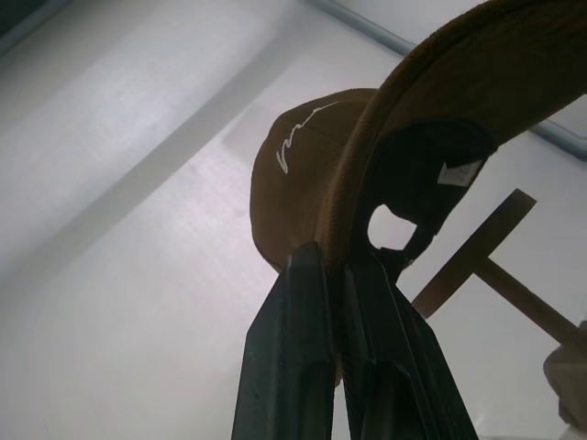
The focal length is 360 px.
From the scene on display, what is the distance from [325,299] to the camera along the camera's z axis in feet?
0.234

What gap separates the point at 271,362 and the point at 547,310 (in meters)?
0.228

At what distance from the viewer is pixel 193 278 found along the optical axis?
27.82 inches

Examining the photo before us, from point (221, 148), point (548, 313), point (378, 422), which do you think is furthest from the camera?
point (221, 148)

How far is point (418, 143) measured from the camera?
13.6 cm

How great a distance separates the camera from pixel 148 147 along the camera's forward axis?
0.805 m

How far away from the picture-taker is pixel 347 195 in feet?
0.279

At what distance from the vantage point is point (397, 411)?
6.1 centimetres

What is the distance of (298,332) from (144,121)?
868mm

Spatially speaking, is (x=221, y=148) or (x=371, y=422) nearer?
(x=371, y=422)

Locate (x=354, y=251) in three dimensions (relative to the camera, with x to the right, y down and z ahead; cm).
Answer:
(1.4, 0.7, 8.5)

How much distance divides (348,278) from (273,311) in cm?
1.8

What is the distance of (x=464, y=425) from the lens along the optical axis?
0.059 meters

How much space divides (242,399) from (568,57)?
120 mm

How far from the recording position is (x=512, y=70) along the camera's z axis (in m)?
0.100

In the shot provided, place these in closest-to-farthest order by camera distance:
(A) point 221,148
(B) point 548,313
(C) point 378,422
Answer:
(C) point 378,422
(B) point 548,313
(A) point 221,148

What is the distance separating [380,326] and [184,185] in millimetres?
753

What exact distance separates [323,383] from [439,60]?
72 millimetres

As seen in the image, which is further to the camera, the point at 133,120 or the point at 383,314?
the point at 133,120

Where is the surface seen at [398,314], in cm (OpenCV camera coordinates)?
(2.0, 1.8, 7.0)

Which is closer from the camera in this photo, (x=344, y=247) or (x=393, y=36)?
(x=344, y=247)

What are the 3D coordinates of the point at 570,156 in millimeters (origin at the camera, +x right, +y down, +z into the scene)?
(542, -128, 698)

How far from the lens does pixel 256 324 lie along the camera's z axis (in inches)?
2.83
